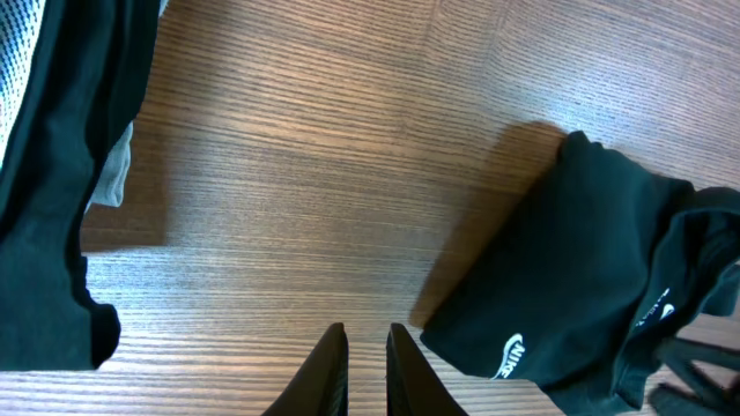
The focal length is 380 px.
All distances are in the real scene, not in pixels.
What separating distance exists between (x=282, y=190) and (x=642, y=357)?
26.5 cm

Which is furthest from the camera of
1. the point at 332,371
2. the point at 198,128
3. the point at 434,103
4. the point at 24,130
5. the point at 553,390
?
the point at 553,390

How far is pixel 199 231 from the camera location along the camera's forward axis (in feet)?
0.635

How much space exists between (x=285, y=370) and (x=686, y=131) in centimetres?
30.8

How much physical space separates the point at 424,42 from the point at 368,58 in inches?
1.17

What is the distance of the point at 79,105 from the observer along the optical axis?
0.108 metres

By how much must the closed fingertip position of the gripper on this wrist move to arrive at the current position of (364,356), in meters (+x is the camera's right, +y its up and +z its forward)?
(-0.003, -0.067, 0.160)

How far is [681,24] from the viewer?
0.215 meters

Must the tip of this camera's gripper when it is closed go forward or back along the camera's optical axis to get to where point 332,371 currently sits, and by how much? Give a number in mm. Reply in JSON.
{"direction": "back", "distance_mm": 27}

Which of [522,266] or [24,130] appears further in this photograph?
[522,266]

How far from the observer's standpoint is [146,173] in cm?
17.7

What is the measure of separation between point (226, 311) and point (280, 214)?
0.068 metres

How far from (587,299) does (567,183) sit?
0.079m

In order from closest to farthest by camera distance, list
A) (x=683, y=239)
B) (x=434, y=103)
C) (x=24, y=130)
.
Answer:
(x=24, y=130) < (x=434, y=103) < (x=683, y=239)

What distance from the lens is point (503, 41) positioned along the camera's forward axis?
19.4 centimetres

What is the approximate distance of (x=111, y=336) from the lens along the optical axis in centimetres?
15.4

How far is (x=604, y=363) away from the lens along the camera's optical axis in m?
0.260

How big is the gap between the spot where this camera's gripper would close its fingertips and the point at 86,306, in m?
0.108

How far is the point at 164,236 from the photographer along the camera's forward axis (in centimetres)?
19.0

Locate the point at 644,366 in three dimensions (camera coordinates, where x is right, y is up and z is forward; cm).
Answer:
(18.8, -10.8, 25.4)

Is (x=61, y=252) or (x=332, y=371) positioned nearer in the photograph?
(x=332, y=371)

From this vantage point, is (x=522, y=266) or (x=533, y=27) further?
(x=522, y=266)

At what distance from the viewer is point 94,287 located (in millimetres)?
192

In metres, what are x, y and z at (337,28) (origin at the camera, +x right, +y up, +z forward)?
(-0.015, 0.084, 0.173)

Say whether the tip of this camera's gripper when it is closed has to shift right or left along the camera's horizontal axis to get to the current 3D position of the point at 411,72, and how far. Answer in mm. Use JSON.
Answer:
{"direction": "right", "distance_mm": 21}

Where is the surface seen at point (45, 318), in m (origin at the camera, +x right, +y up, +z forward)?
(-0.112, -0.038, 0.128)

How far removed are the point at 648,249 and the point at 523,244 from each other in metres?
0.083
